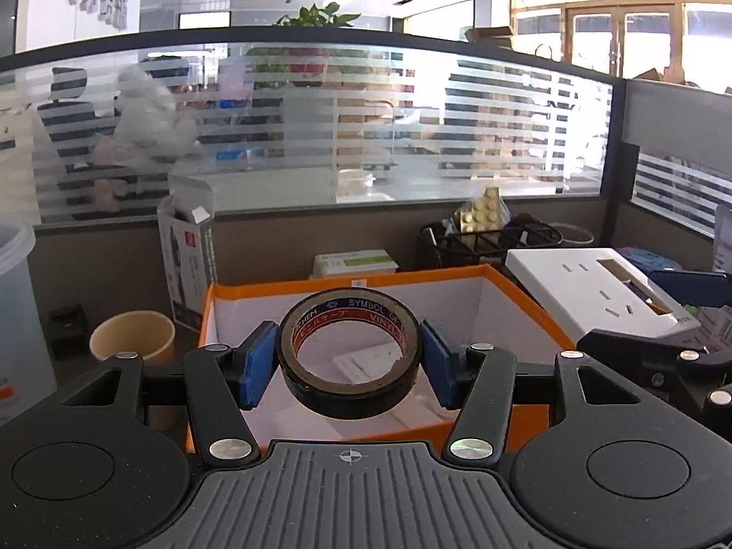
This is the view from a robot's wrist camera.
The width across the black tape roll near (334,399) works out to 46 millimeters.
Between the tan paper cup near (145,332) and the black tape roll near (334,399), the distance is 281 millimeters.
